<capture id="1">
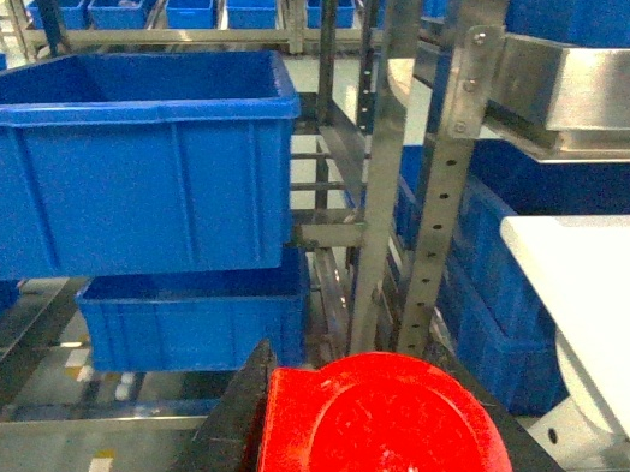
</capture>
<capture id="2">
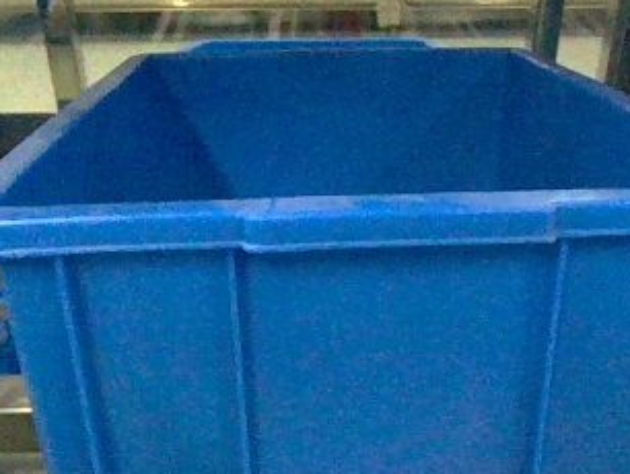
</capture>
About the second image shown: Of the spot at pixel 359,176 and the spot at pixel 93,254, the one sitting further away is the spot at pixel 359,176.
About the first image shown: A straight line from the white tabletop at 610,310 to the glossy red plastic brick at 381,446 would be forty centimetres long.
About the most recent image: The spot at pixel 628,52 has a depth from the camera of one hundred two centimetres.
